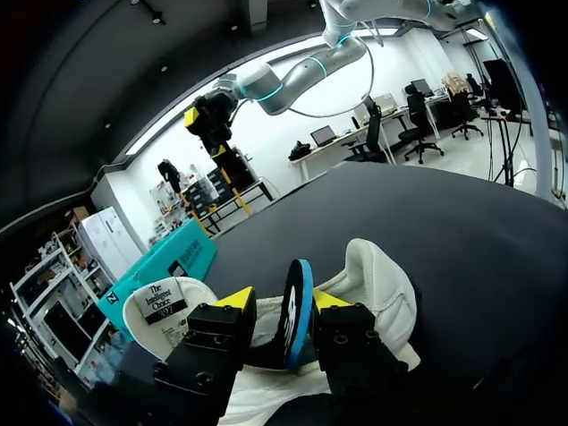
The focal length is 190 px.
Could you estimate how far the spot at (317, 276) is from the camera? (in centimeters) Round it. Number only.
29

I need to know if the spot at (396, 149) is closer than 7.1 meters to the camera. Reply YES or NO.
YES

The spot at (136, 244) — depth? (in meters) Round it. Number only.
2.51

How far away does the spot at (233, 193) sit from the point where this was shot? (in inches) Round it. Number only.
105

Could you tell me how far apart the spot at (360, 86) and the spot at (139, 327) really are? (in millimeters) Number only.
3973

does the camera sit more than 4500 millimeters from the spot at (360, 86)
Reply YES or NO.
NO

